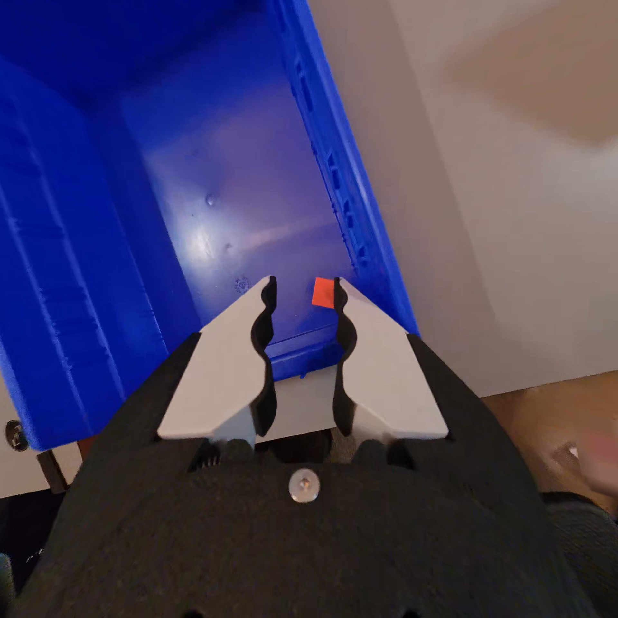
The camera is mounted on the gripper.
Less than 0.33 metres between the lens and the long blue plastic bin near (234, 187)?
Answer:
yes
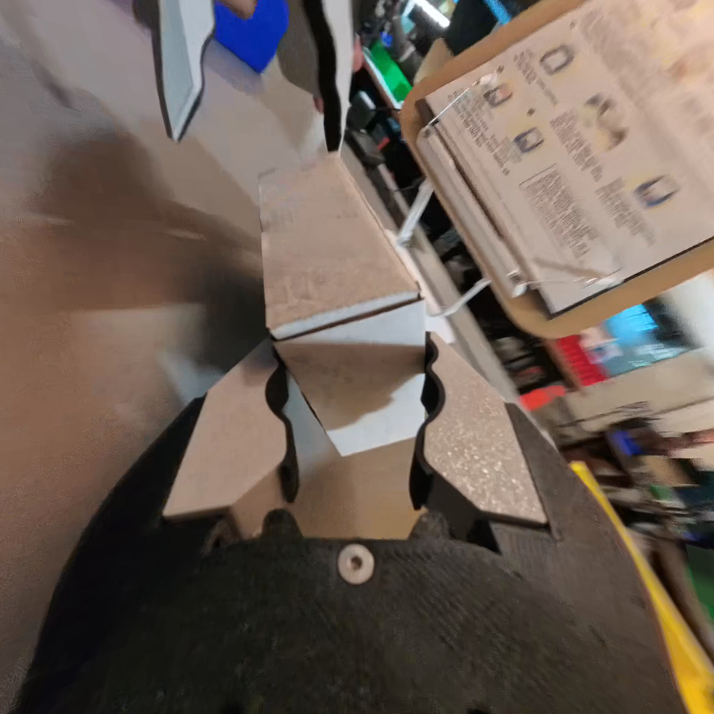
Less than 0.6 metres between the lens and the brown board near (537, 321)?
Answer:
yes
